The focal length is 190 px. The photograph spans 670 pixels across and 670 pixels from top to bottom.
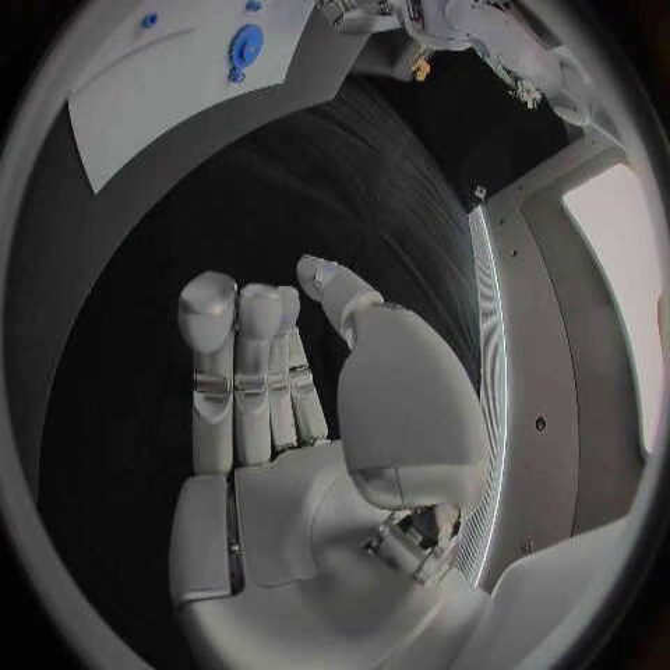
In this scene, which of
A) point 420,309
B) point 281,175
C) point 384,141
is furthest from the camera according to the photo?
point 384,141

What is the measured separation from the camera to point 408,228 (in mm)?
1117

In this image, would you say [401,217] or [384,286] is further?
[401,217]

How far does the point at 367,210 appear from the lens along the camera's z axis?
0.931 m

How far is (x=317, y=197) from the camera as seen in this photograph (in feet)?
2.499

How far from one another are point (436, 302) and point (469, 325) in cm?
62.6

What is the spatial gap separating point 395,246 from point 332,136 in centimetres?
69.5

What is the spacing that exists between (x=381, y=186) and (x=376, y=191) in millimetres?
104

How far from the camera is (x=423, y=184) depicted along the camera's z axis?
146.9cm

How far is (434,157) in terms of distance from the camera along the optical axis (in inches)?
79.36

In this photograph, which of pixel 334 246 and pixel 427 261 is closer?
pixel 334 246

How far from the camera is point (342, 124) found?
3.320 feet

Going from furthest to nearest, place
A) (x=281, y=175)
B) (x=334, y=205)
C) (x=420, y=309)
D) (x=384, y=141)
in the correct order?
(x=384, y=141), (x=420, y=309), (x=334, y=205), (x=281, y=175)

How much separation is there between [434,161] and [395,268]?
2.265 m

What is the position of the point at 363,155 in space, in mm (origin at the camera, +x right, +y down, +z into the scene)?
(234, -970, 1037)

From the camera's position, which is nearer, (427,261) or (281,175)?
(281,175)

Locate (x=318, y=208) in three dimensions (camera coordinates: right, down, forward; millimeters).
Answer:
(-45, -445, 757)

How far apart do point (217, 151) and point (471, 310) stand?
202.0 cm

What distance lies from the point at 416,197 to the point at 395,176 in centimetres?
25.0

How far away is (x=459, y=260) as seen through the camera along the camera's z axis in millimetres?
1561

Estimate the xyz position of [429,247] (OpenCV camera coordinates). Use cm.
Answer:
(74.9, -51.8, 122.8)

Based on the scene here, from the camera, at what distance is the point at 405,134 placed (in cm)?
162.7

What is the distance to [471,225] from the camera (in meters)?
2.107
